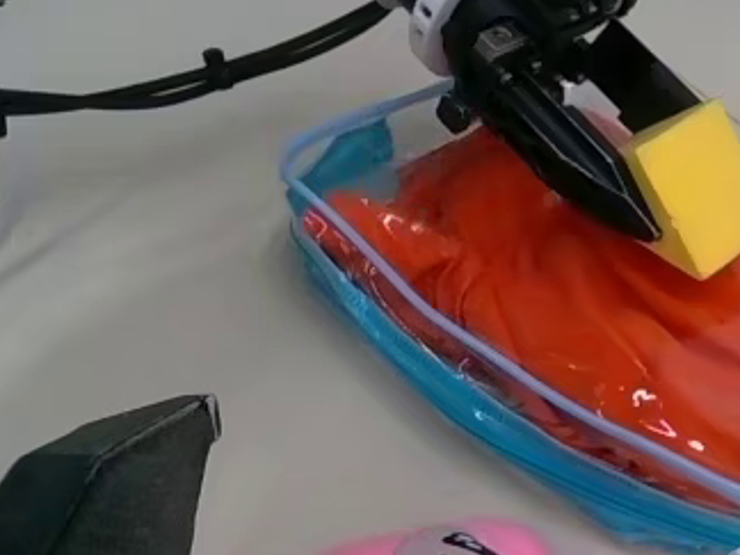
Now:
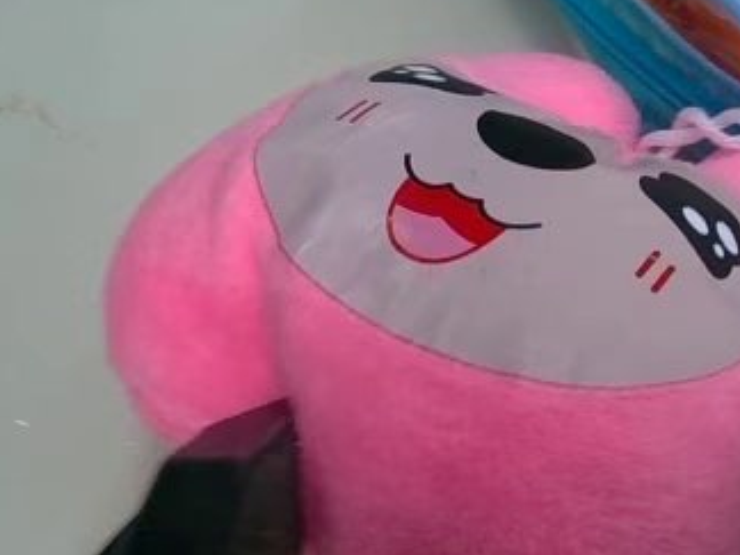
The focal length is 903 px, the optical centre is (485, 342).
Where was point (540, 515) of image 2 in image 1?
out of view
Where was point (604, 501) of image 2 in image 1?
out of view
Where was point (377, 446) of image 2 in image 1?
out of view
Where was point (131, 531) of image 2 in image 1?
on the gripper
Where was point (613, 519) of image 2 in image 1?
out of view
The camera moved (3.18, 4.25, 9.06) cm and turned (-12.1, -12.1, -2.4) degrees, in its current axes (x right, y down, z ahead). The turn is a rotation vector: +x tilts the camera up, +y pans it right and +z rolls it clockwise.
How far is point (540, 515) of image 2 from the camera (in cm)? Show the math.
Same point in image 1: out of view, so can't triangulate
Depth by eye ~ 8.3 cm
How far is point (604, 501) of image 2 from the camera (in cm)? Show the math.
Same point in image 1: out of view, so can't triangulate
Depth by eye ~ 8.2 cm
